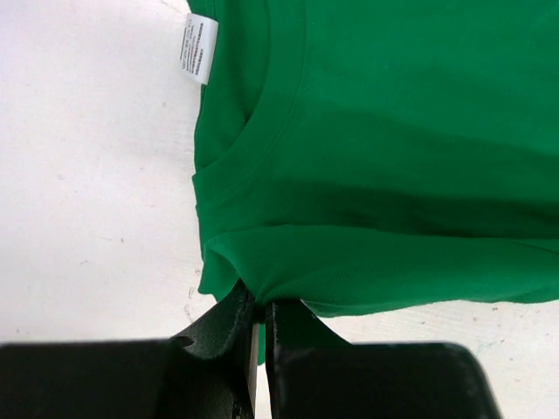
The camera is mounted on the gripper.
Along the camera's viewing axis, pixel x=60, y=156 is 234 mm out.
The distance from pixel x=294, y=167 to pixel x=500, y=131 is 120 mm.
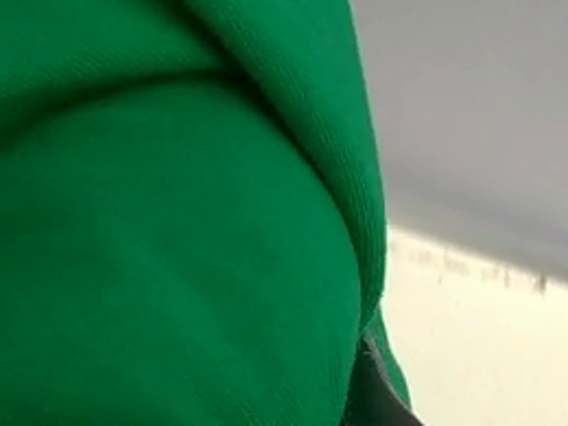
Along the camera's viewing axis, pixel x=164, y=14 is 123 mm out.
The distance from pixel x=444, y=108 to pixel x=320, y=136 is 360 mm.
